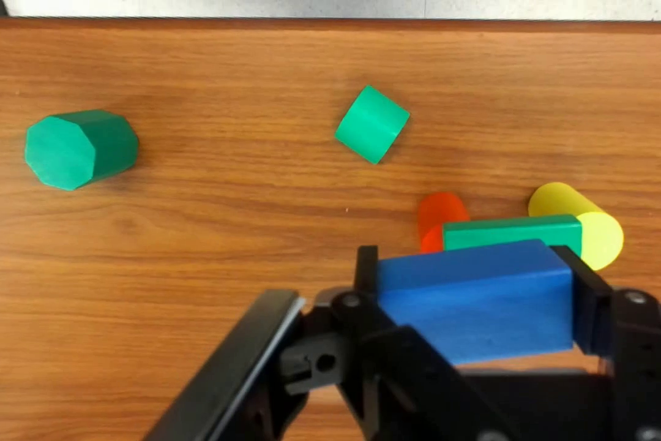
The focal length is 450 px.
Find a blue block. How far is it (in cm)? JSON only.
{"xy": [477, 299], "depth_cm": 13.7}
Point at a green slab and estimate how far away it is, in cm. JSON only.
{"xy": [513, 230], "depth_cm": 21.1}
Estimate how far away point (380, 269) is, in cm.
14.8
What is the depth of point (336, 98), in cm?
26.6
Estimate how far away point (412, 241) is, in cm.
29.3
